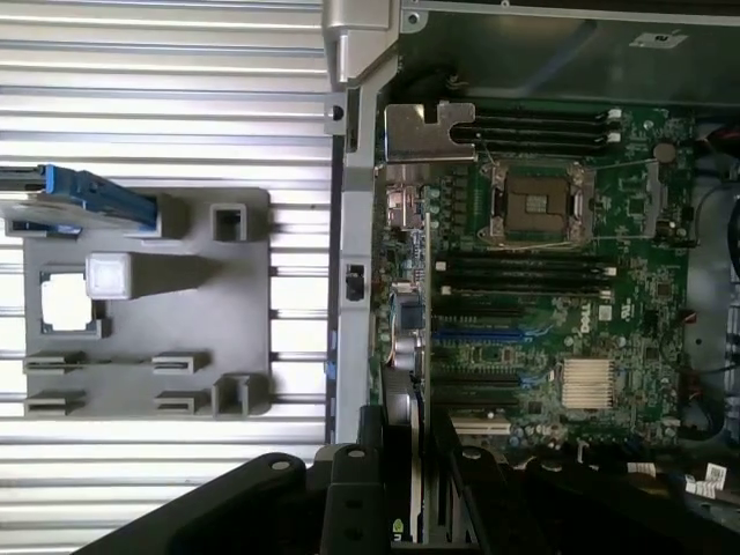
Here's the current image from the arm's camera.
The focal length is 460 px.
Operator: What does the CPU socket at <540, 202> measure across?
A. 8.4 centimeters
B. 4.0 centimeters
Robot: A
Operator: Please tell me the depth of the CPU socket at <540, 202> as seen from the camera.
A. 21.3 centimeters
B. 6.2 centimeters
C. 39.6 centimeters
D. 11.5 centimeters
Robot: C
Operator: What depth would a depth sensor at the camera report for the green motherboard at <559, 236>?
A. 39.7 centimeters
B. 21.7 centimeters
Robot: A
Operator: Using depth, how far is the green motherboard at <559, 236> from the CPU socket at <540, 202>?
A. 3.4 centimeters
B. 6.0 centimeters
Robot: A
